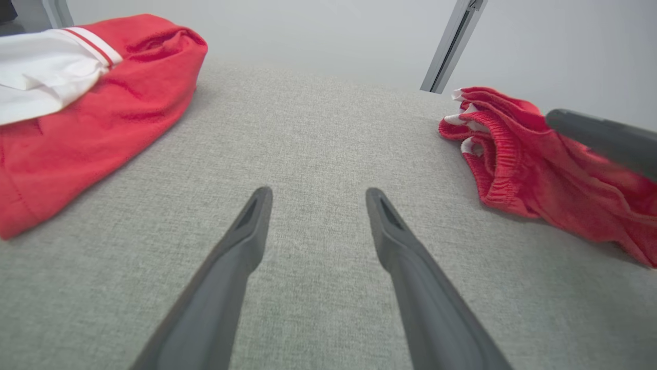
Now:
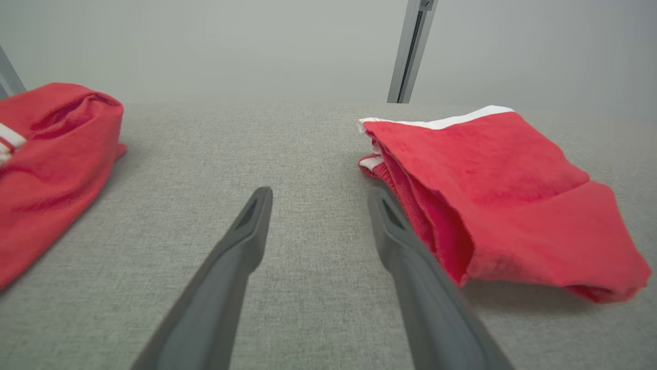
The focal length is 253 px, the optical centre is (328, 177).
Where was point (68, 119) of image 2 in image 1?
[164, 46]
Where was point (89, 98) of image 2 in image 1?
[181, 33]
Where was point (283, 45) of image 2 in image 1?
[328, 23]
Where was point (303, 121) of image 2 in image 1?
[351, 91]
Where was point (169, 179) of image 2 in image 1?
[239, 117]
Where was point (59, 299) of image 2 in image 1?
[154, 192]
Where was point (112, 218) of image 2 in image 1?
[193, 139]
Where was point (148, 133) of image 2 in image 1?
[213, 78]
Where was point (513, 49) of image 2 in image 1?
[548, 63]
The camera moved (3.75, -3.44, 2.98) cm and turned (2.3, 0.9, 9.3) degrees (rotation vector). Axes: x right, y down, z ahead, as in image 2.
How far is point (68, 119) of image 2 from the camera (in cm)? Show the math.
Match in image 1: (164, 46)
Lens distortion: too large to triangulate
Estimated depth ~ 18.0 cm
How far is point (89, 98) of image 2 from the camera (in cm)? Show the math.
Match in image 1: (181, 33)
Lens distortion: too large to triangulate
Estimated depth ~ 19.2 cm
